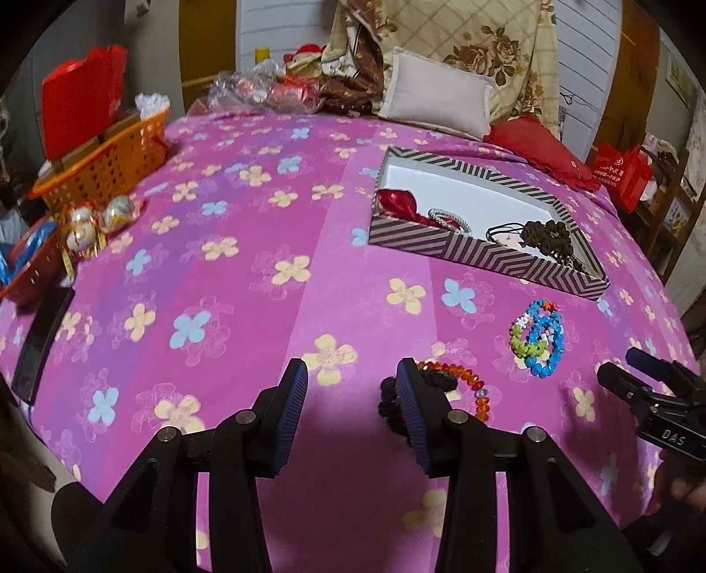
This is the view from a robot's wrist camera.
Operator: Verify: pixel x=405, y=166 has smaller depth from the camera than pixel x=389, y=214.
Robot: No.
Operator: Give me the depth of pixel x=377, y=269.
Robot: 0.256 meters.
Operator: What depth does the camera see pixel x=371, y=336 at?
Robot: 0.209 meters.
Operator: Which of pixel x=326, y=460 or pixel x=223, y=440 is the shorter distance from the camera?
Robot: Pixel x=223, y=440.
Operator: How far off is pixel x=429, y=522 from whoever took this picture?
Robot: 0.121 meters.
Operator: Using depth, how far is pixel x=377, y=269 from pixel x=223, y=440?
Robot: 0.213 meters.
Operator: Roughly how far is pixel x=429, y=522 from pixel x=405, y=166 in the actual scene?
Robot: 0.461 meters.
